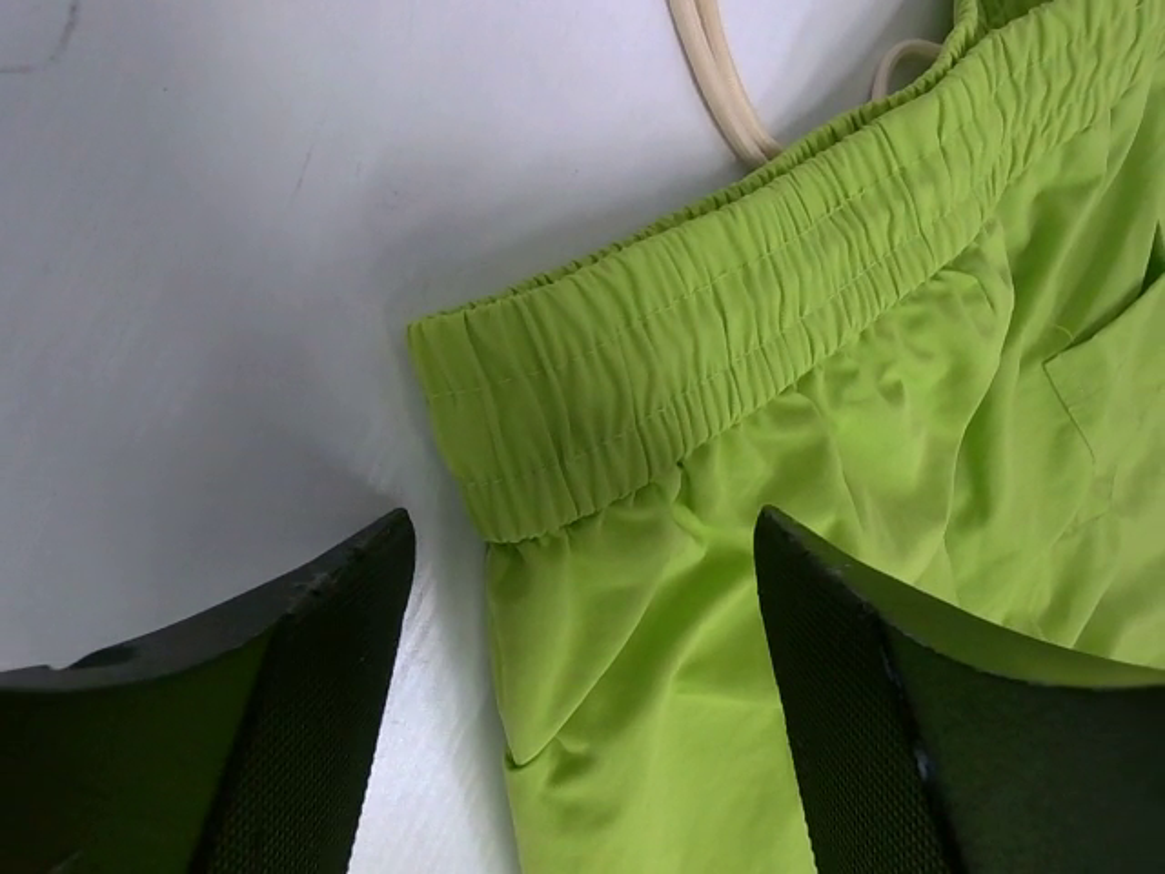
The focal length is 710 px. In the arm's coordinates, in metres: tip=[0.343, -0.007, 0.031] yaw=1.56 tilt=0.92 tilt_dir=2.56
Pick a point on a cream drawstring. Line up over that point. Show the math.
Cream drawstring: at (719, 91)
Spot straight below the gripper: (561, 520)
Error right in the picture ≈ 0.064 m
Error up in the picture ≈ 0.105 m
Picture right, in the arm's axes = (cos(yaw), sin(yaw)) = (cos(1.56), sin(1.56)) = (0.011, 1.000)
Picture up, in the arm's axes = (-sin(yaw), cos(yaw)) = (-1.000, 0.011)
Move = error right × picture right + error up × picture up = 0.064 × (0.011, 1.000) + 0.105 × (-1.000, 0.011) = (-0.104, 0.065) m
Target = tip + move = (0.343, -0.007) + (-0.104, 0.065) = (0.239, 0.058) m
Length of the move = √((-0.104)² + 0.065²) = 0.123 m
Lined up to begin with (within 0.02 m)? 0.123 ≥ 0.02, so no
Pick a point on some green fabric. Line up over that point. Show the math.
Green fabric: at (874, 365)
Spot straight below the gripper: (561, 520)
Error right in the picture ≈ 0.107 m
Error up in the picture ≈ 0.030 m
Picture right, in the arm's axes = (cos(yaw), sin(yaw)) = (cos(1.56), sin(1.56)) = (0.011, 1.000)
Picture up, in the arm's axes = (-sin(yaw), cos(yaw)) = (-1.000, 0.011)
Move = error right × picture right + error up × picture up = 0.107 × (0.011, 1.000) + 0.030 × (-1.000, 0.011) = (-0.029, 0.107) m
Target = tip + move = (0.343, -0.007) + (-0.029, 0.107) = (0.314, 0.100) m
Length of the move = √((-0.029)² + 0.107²) = 0.111 m
Lined up to begin with (within 0.02 m)? 0.111 ≥ 0.02, so no
